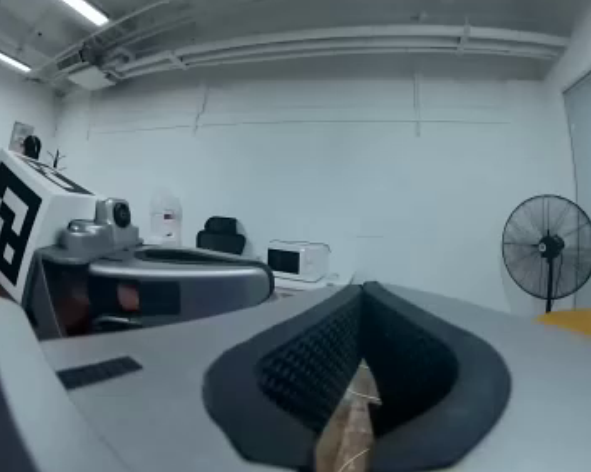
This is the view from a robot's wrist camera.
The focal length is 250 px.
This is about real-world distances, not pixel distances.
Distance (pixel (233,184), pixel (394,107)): 1.9 m
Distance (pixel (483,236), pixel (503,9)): 2.5 m
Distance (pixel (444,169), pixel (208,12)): 3.2 m
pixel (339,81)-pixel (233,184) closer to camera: pixel (339,81)
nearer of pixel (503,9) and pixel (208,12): pixel (503,9)
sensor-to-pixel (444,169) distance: 2.0 m
